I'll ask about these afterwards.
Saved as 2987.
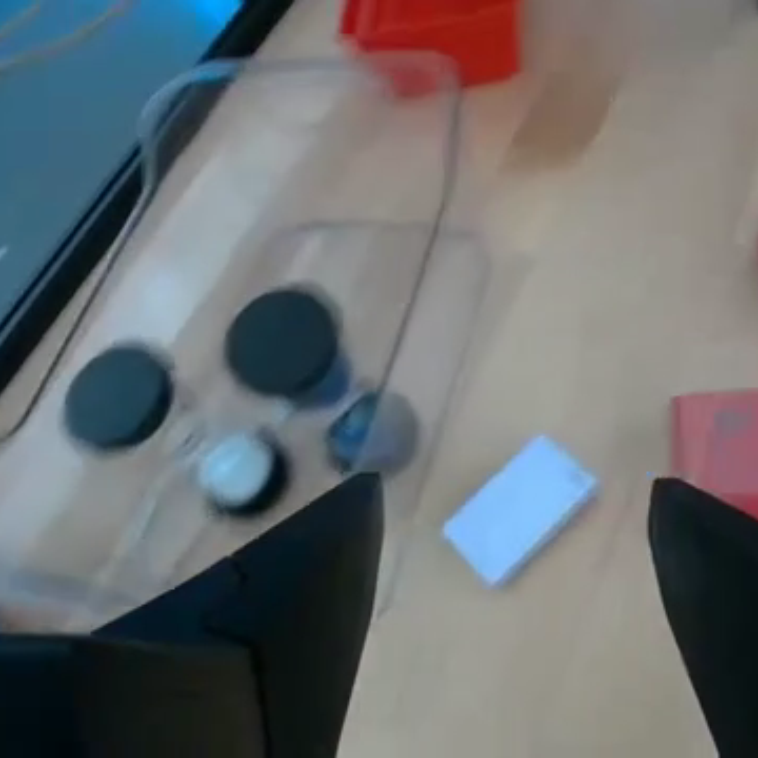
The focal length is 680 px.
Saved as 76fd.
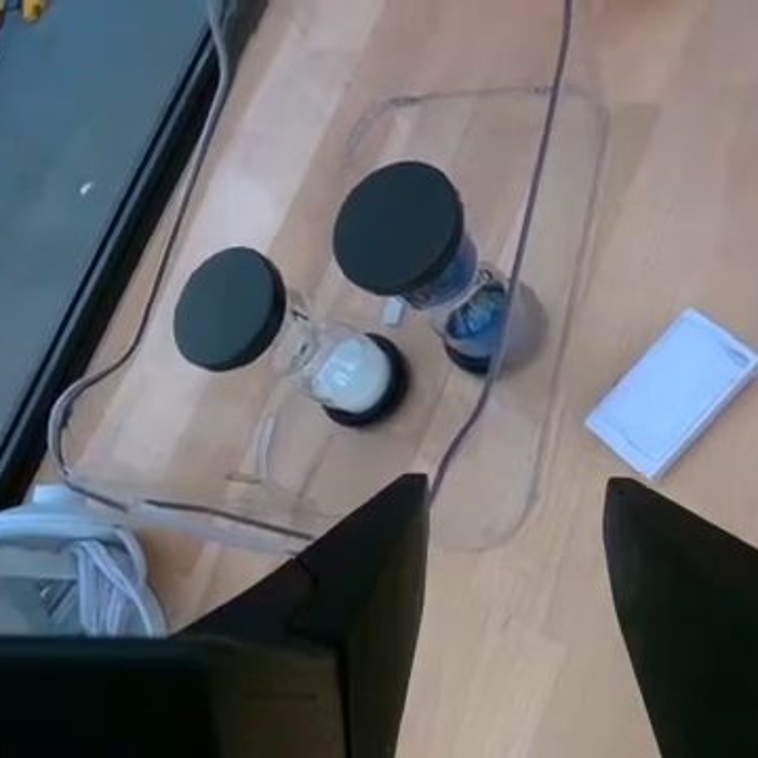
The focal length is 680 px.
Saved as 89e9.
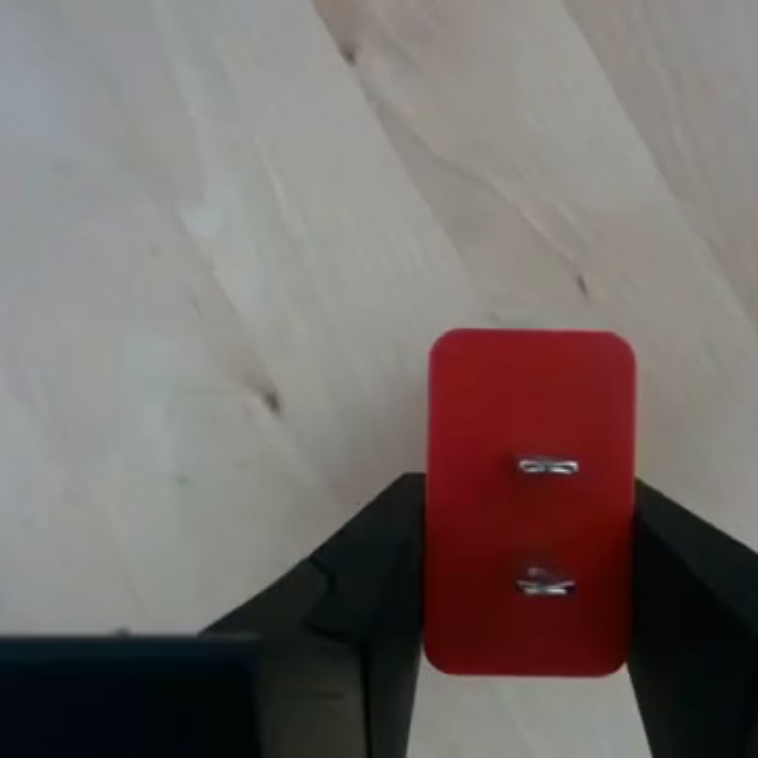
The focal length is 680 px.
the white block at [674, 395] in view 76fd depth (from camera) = 0.258 m
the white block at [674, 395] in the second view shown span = 0.062 m
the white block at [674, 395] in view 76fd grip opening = 0.036 m
